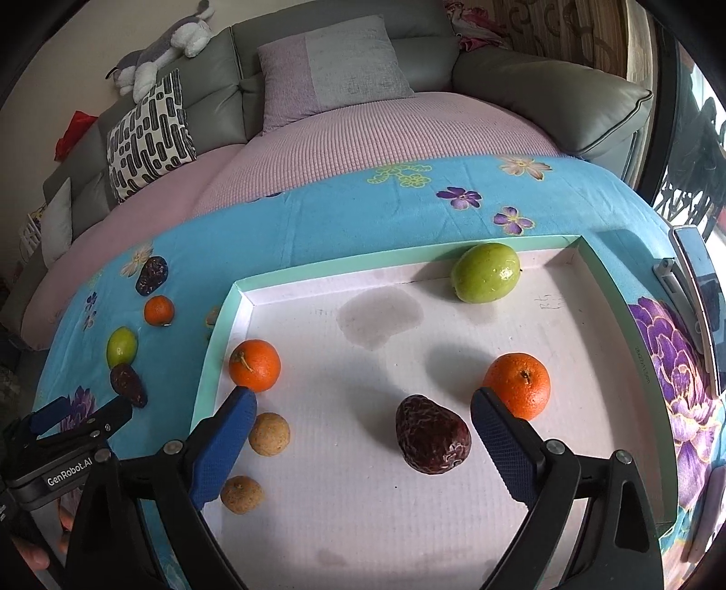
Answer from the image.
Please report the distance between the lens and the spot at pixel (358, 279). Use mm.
About 208 mm
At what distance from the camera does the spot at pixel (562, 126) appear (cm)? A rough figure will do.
About 32 cm
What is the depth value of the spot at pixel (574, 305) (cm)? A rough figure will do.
About 17 cm
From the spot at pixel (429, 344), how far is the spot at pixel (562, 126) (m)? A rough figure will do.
About 0.50 m
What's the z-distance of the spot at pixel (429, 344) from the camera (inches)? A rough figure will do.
About 7 in
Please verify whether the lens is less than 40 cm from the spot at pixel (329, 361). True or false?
True
